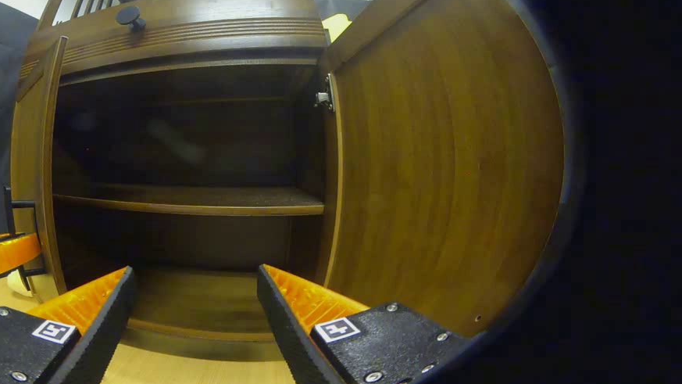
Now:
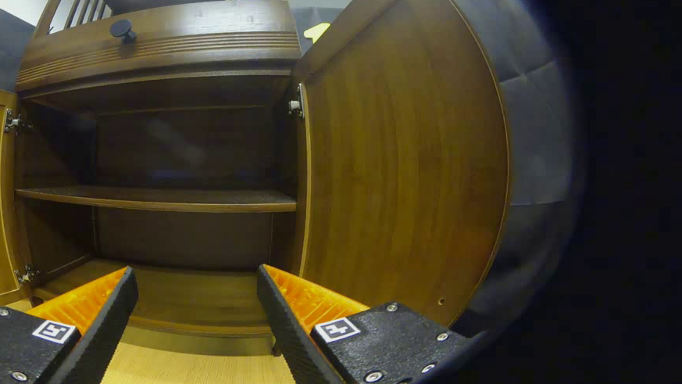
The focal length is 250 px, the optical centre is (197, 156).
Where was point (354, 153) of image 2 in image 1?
[397, 153]
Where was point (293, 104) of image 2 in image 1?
[321, 96]
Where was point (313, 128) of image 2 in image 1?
[345, 123]
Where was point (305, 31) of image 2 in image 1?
[323, 21]
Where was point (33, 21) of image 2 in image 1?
[38, 14]
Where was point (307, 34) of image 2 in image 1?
[322, 25]
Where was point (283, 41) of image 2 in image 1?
[307, 28]
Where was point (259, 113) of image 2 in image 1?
[279, 107]
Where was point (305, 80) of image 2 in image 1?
[335, 69]
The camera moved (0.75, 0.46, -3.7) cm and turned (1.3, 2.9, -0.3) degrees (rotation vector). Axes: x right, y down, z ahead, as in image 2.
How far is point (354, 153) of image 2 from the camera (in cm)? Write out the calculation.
Same point in image 1: (397, 153)
Lens distortion: too large to triangulate
Estimated depth ≈ 19.9 cm
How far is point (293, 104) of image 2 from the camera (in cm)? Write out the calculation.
Same point in image 1: (321, 96)
Lens distortion: too large to triangulate
Estimated depth ≈ 33.8 cm
